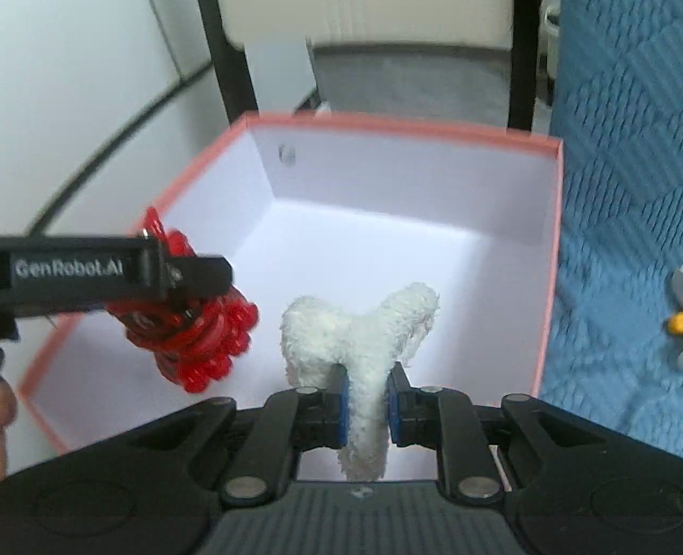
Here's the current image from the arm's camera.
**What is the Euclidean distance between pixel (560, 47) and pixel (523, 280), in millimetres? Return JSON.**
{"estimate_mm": 209}

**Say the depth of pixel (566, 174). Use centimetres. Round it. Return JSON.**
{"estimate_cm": 30}

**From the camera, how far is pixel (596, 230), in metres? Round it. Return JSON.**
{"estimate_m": 0.32}

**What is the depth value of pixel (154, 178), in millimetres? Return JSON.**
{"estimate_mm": 517}

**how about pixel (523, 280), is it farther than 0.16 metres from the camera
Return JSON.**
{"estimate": true}

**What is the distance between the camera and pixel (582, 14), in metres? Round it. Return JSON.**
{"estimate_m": 0.20}

